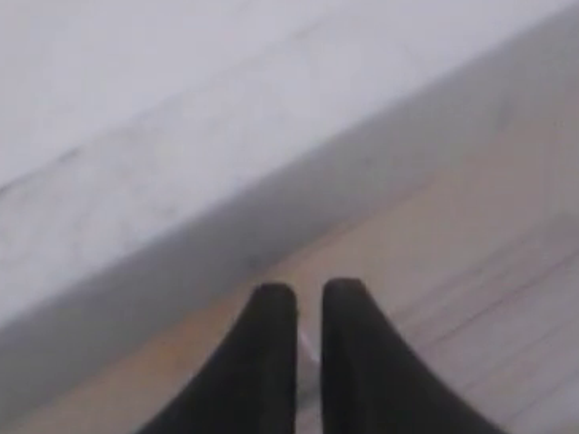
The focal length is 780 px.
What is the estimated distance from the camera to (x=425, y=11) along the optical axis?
0.112 metres

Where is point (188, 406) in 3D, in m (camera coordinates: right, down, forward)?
(-0.010, 0.019, 0.082)

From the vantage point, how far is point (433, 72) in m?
0.106

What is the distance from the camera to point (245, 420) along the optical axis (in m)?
0.079

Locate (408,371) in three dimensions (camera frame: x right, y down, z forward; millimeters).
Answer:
(14, 17, 91)

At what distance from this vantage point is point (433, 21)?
0.111 meters

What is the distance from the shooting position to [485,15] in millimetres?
110

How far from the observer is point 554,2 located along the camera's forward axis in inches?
4.27

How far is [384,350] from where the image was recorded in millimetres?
95

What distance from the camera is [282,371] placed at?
0.095 meters

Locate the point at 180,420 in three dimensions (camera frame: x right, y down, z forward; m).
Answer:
(-0.011, 0.020, 0.079)

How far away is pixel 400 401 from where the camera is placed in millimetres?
83
